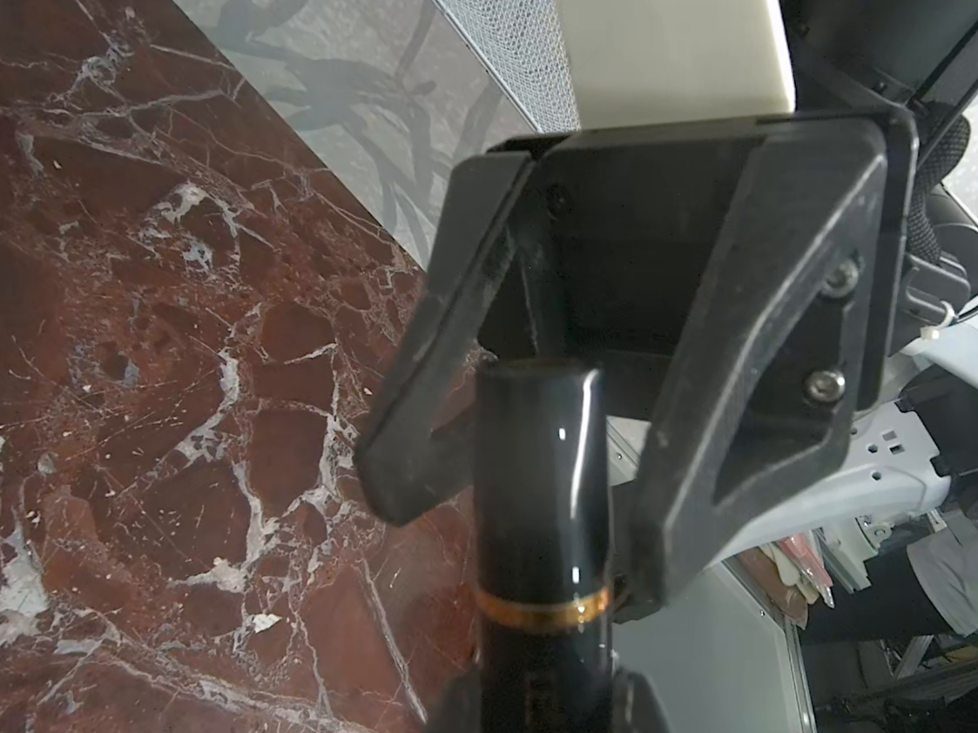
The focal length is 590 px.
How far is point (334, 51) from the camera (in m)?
0.635
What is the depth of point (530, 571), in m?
0.077
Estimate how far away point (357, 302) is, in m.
0.552
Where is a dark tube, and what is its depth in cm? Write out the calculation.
Position in the image: (542, 432)
Edges: (481, 631), (609, 627)
Span in pixels = √((609 - 481)² + (631 - 627)²) = 128 px
Actual span ≈ 1.7 cm
Depth = focal length × actual span / span in pixels = 590 × 1.7 / 128 = 7.8 cm
